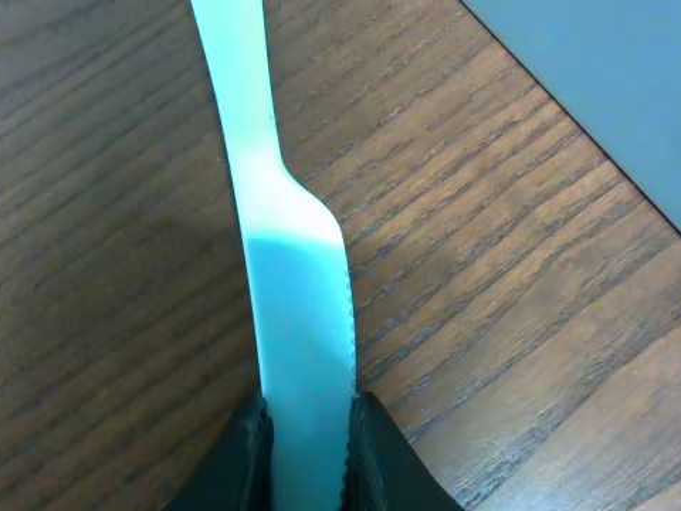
Can you tell me which is farther away, the surface at (623, 416) or the surface at (368, 426)?
=> surface at (623, 416)
what is distance of the white plastic knife @ (281, 256) to the camera
(Unit: centimetres)
=> 10.3
From the camera, how far is the surface at (467, 304)? (Unit: centimetres)
=> 10.7
please estimate depth for the surface at (589, 351)
(Unit: centimetres)
=> 10.6
Tell me if the surface at (302, 139) is nearer to the camera than 7 cm.
=> No.
Please report the distance between the lens and the surface at (589, 483). (Unit: centimetres)
=> 10.0
